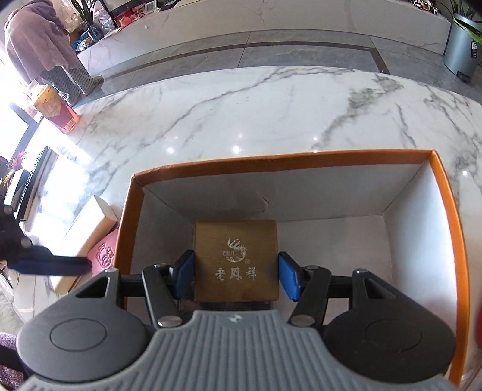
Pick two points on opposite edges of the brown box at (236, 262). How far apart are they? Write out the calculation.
Actual span ~ 4.7 cm
Edge pixels: (235, 221), (237, 301)
Apparent span = sqrt((237 - 235)**2 + (301 - 221)**2) = 80 px
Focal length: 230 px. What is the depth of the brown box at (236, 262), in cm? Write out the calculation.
Depth = focal length * actual span / apparent span = 230 * 4.7 / 80 = 13.5 cm
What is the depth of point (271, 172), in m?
0.140
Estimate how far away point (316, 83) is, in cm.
30.4
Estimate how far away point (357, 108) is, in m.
0.266
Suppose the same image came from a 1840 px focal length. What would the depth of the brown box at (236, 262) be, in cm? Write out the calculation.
Depth = focal length * actual span / apparent span = 1840 * 4.7 / 80 = 108.1 cm
